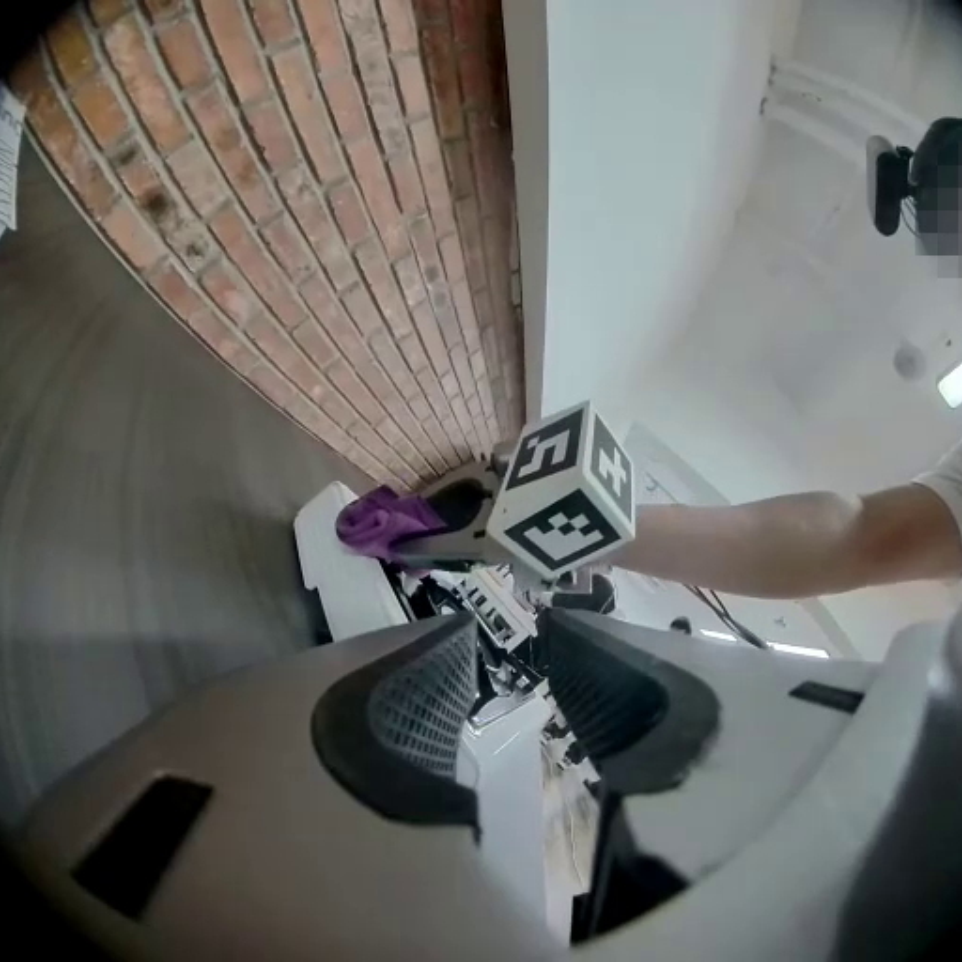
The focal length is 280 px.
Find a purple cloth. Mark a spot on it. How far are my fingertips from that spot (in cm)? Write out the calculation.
Where the fingertips would meet: at (530, 606), depth ≈ 11.0 cm
Purple cloth: at (382, 515), depth ≈ 21.6 cm
Forward = object depth - fingertip depth = 21.6 - 11.0 = 10.6 cm
Right of the fingertips ≈ -11.1 cm
Down from the fingertips ≈ -2.1 cm
Total distance = √(forward² + right² + down²) = √(10.6² + (-11.1)² + (-2.1)²) = 15.5 cm
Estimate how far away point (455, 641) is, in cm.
9.4
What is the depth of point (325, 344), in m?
0.50
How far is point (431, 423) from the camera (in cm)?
93.7
